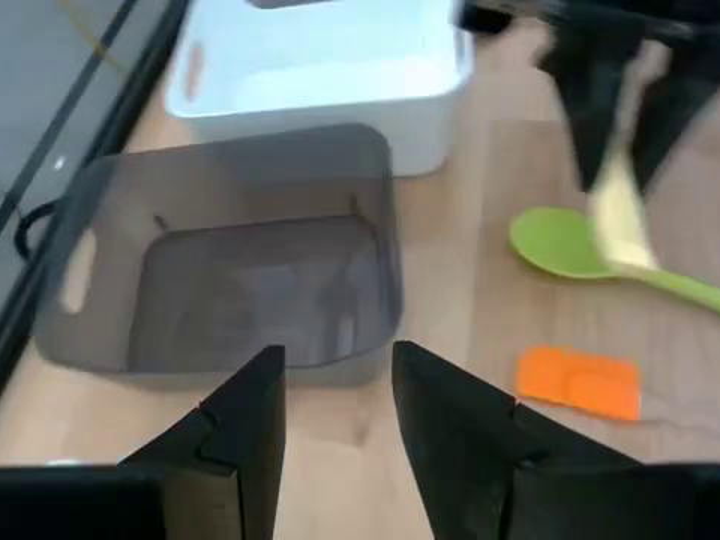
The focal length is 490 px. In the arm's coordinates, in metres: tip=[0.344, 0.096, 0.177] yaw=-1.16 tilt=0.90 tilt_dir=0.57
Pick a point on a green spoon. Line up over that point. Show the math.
Green spoon: at (552, 240)
Going straight down, the gripper lands at: (375, 479)
Offset right in the image ≈ 0.121 m
Offset up in the image ≈ 0.133 m
Image right, in the arm's axes = (cos(yaw), sin(yaw)) = (cos(-1.16), sin(-1.16)) = (0.399, -0.917)
Image up, in the arm's axes = (-sin(yaw), cos(yaw)) = (0.917, 0.399)
Move = offset right × image right + offset up × image up = 0.121 × (0.399, -0.917) + 0.133 × (0.917, 0.399) = (0.170, -0.058) m
Target = tip + move = (0.344, 0.096) + (0.170, -0.058) = (0.514, 0.038) m
Distance to move = √(0.170² + (-0.058)²) = 0.180 m
Lined up before the move (within 0.02 m)? 0.180 ≥ 0.02, so no
